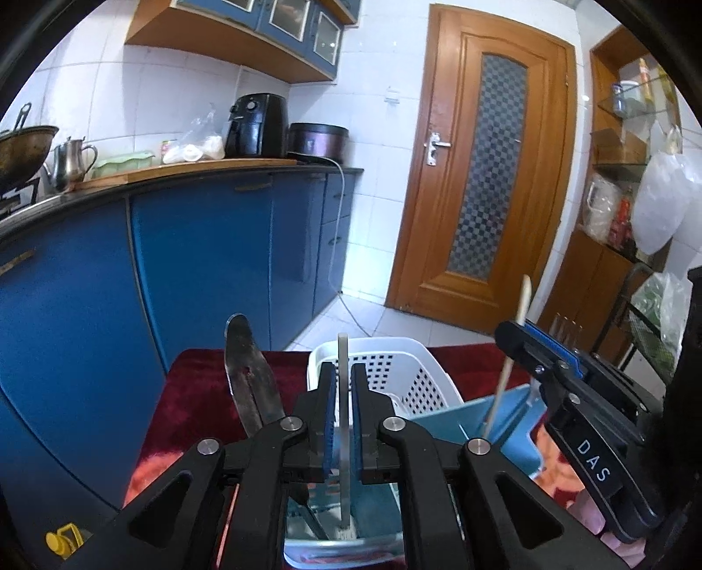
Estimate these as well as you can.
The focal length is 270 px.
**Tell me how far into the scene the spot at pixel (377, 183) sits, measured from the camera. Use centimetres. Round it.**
140 cm

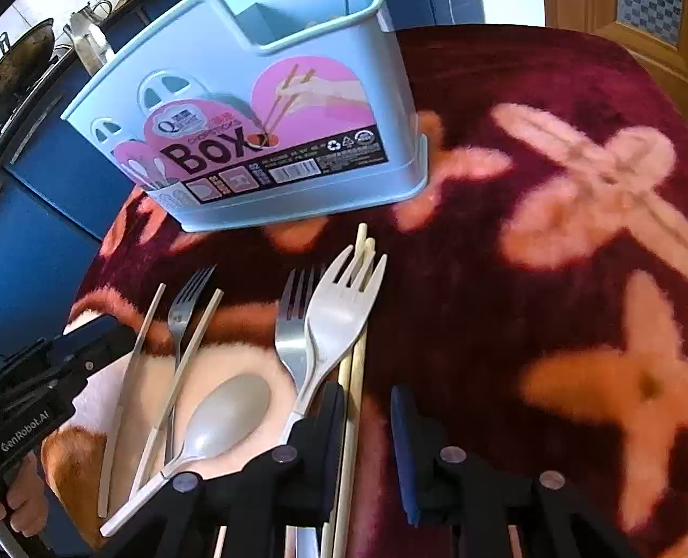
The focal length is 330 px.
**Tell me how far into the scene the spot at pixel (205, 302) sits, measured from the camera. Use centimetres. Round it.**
18 cm

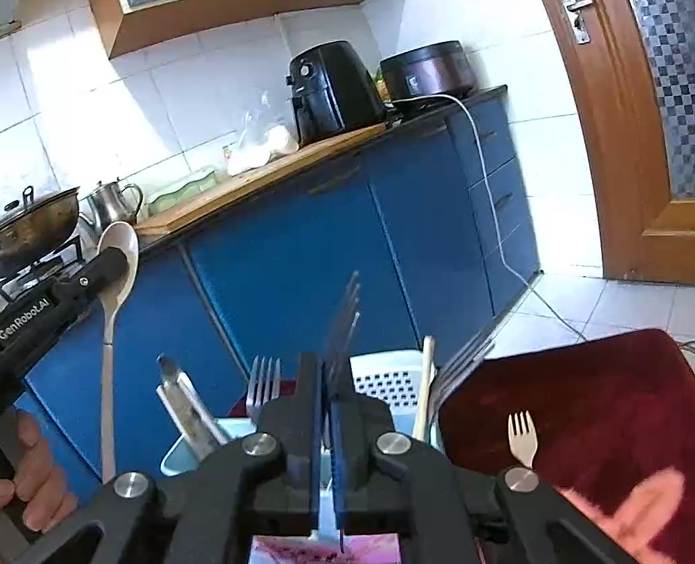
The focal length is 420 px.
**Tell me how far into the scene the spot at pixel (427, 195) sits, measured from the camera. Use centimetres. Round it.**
113 cm

